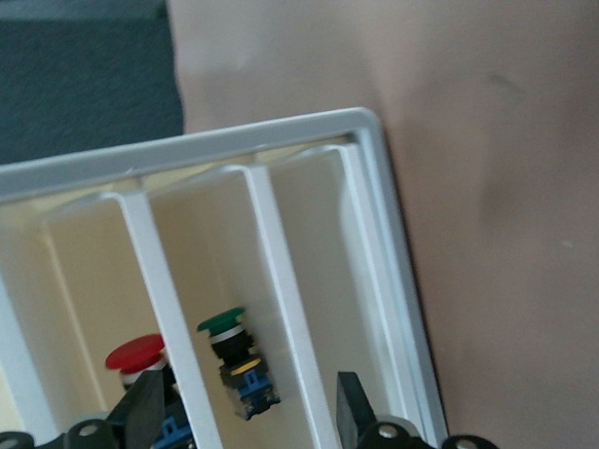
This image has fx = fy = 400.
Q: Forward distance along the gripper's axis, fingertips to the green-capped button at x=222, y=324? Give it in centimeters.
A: around 13.8 cm
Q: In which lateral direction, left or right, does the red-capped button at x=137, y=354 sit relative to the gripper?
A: left
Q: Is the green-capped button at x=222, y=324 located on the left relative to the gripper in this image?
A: yes
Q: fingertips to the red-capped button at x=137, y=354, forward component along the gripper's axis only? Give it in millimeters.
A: around 79 mm
